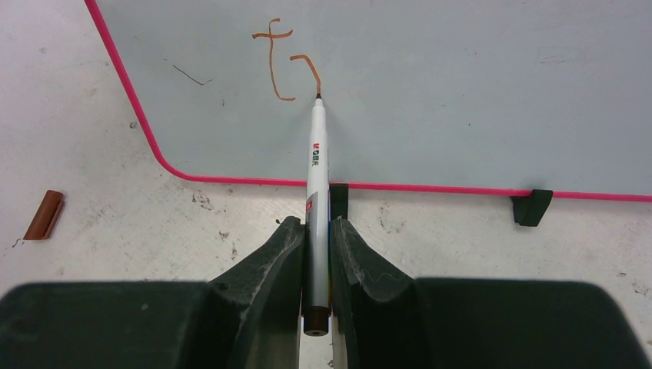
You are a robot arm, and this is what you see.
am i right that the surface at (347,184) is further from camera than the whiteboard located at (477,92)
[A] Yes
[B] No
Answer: [A] Yes
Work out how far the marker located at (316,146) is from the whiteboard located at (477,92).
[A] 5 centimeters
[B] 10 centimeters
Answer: [B] 10 centimeters
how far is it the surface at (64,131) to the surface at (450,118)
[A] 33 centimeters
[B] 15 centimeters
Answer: [A] 33 centimeters
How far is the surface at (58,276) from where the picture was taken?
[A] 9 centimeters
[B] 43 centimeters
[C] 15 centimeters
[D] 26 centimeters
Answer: [D] 26 centimeters
